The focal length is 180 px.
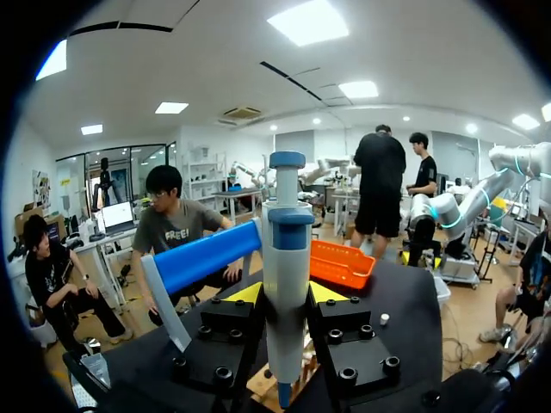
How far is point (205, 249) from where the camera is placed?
1.050 ft

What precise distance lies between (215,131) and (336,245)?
17.022ft

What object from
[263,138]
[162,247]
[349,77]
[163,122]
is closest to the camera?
[162,247]

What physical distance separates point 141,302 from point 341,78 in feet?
12.71

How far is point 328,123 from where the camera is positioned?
179.85 inches

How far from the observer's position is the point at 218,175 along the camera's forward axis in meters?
4.90

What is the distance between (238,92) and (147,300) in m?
3.25

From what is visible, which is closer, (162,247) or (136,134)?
(162,247)

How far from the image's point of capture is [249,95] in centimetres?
278.8

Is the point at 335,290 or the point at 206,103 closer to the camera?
the point at 335,290

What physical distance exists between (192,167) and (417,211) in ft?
16.15

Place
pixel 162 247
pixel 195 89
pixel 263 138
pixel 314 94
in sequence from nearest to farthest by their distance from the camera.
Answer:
pixel 162 247
pixel 195 89
pixel 314 94
pixel 263 138

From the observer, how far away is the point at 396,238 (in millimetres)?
2881

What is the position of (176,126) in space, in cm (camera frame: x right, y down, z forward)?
(-291.8, -240.5, 393.8)

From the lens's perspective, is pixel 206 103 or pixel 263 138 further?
pixel 263 138

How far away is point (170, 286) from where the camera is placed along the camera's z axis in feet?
0.81

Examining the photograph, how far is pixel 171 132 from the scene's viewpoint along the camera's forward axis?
4.28 metres

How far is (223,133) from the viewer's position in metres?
4.89

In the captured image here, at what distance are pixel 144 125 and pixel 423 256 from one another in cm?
624.1

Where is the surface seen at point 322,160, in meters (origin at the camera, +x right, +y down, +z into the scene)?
(0.364, -0.516, 1.651)

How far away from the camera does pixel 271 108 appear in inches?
143.28

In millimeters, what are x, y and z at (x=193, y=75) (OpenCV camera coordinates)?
(-1264, -1951, 1750)

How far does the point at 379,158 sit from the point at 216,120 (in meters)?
4.26
